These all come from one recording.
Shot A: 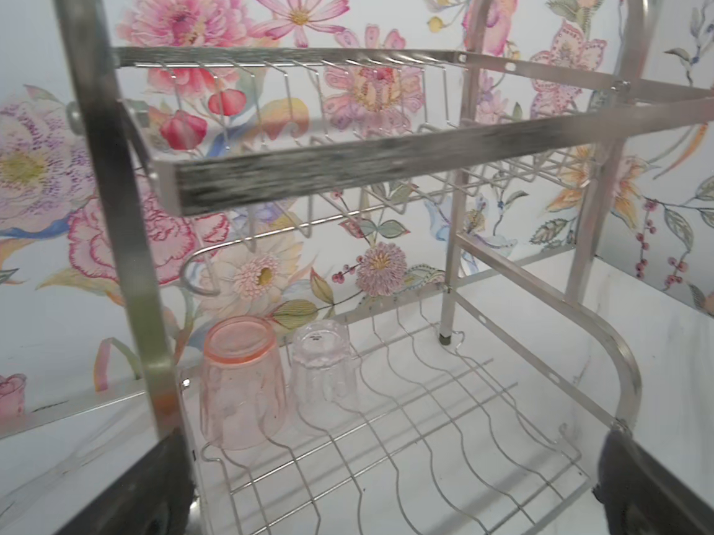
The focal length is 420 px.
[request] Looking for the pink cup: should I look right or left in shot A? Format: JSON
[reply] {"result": "left"}
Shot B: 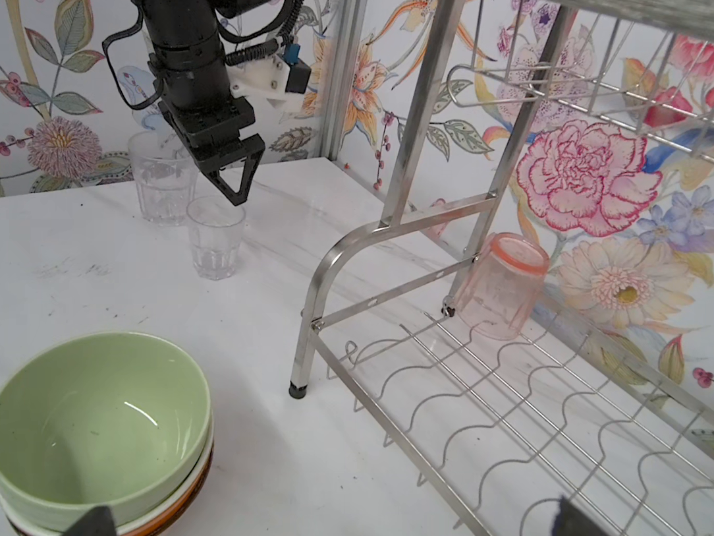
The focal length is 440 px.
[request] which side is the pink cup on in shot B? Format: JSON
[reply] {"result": "right"}
